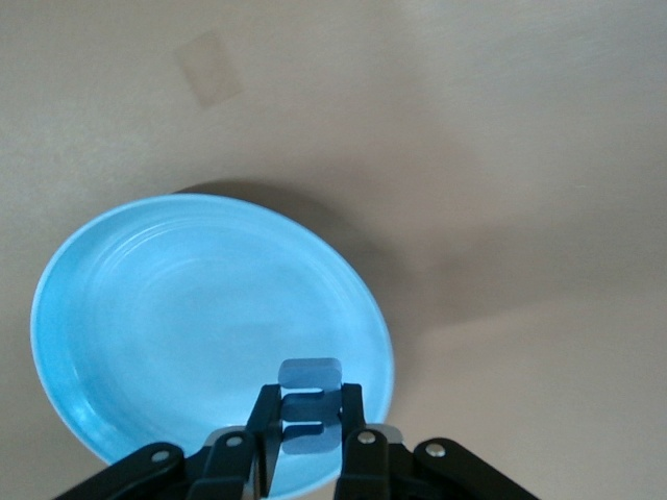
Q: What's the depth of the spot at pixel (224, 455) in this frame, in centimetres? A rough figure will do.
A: Approximately 11 centimetres.
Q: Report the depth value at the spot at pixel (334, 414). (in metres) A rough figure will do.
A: I'd say 0.15 metres.
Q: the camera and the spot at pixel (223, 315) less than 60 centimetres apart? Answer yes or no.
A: yes
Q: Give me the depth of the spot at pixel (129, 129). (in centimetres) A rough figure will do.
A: Looks like 20 centimetres.
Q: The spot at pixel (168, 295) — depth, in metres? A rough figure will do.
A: Its depth is about 0.23 metres.
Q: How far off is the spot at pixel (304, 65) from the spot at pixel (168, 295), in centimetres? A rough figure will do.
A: That's roughly 14 centimetres.
